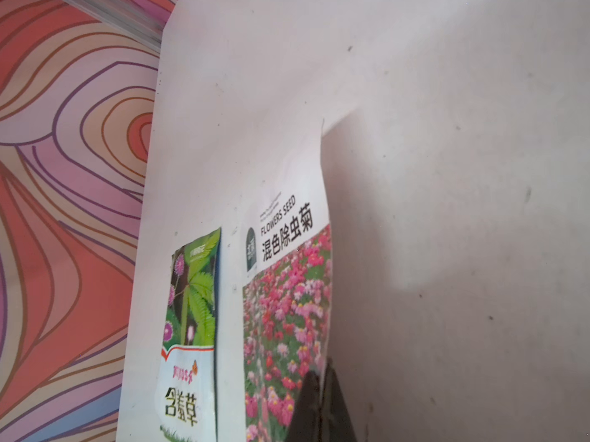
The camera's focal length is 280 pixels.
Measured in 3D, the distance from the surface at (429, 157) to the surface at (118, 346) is 48.2 cm.
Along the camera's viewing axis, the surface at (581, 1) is 7.3 cm out.
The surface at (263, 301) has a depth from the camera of 15.2 cm.
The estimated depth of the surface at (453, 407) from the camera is 8.2 cm.
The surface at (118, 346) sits 42.7 cm from the camera.
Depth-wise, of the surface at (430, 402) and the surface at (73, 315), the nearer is the surface at (430, 402).
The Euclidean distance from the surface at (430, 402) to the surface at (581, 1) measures 12.2 cm.
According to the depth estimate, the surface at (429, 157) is 10.0 cm from the camera.
